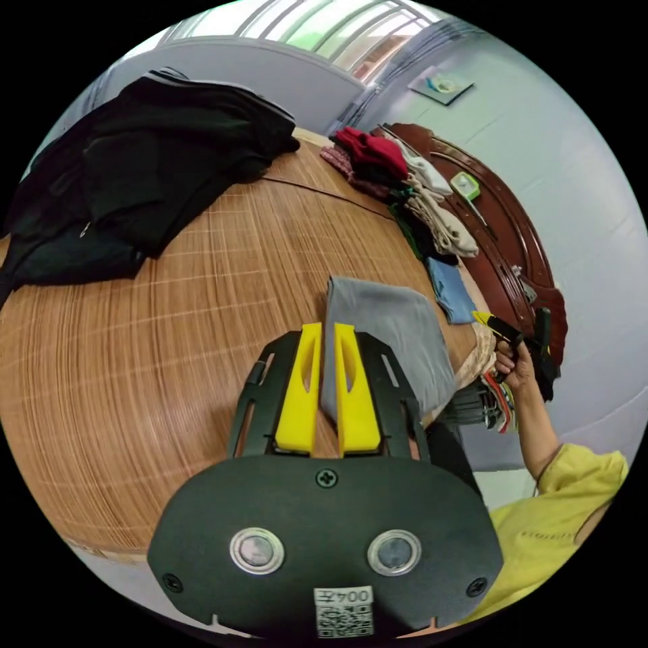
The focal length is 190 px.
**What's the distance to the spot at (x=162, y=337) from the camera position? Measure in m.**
It's 0.199 m away.

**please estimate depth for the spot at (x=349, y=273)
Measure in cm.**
It's about 44.2 cm away.

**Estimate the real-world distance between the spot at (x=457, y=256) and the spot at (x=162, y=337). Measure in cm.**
Just about 123.4 cm.

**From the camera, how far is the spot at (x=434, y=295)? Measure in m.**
Around 0.677 m.

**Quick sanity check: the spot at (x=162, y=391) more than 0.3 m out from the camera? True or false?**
false

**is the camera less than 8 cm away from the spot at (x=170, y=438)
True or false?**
false

